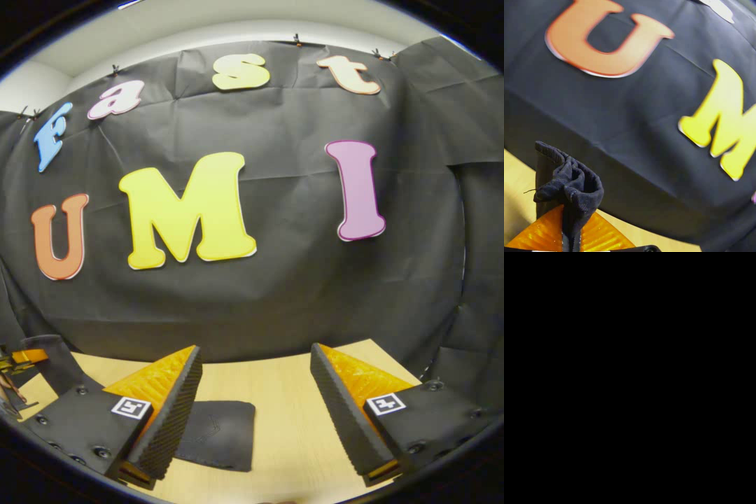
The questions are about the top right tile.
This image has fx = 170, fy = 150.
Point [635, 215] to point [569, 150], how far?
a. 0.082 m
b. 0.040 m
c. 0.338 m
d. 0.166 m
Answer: c
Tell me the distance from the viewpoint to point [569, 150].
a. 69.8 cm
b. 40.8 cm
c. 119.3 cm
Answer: b
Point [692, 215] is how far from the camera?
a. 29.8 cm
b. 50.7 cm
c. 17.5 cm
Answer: b
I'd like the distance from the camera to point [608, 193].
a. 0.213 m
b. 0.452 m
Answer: b
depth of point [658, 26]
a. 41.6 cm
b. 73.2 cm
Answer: a
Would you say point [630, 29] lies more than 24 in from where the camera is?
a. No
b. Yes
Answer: a
